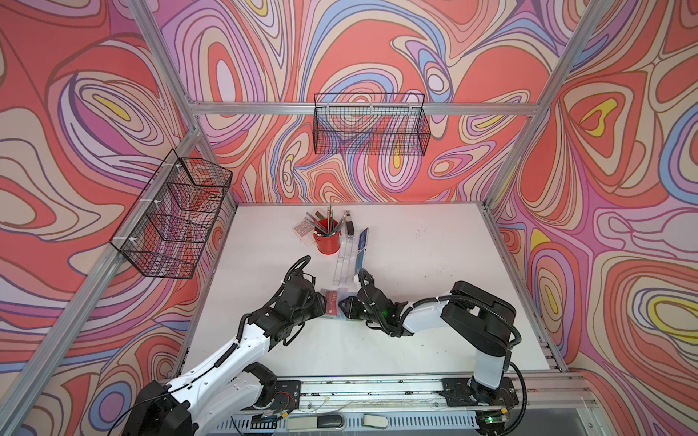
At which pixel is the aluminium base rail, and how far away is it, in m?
(493, 403), 0.662 m
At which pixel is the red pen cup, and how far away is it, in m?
(327, 236), 1.005 m
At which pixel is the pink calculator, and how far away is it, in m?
(304, 229), 1.122 m
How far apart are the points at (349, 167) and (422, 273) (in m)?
0.531
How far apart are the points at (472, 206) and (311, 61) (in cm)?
91.6
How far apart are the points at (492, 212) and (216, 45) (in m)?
1.271
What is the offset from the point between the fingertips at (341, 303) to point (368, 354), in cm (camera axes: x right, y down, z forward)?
8.4, 13.0, -8.7
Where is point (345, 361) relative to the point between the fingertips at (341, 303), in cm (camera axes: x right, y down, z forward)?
1.6, 14.7, -10.0
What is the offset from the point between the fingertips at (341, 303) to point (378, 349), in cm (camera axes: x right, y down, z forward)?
11.7, 11.8, -8.0
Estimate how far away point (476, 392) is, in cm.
66.5
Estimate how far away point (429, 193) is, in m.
1.249
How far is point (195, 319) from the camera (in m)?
0.929
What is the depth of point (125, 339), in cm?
66.1
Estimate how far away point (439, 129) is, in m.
1.015
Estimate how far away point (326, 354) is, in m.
0.819
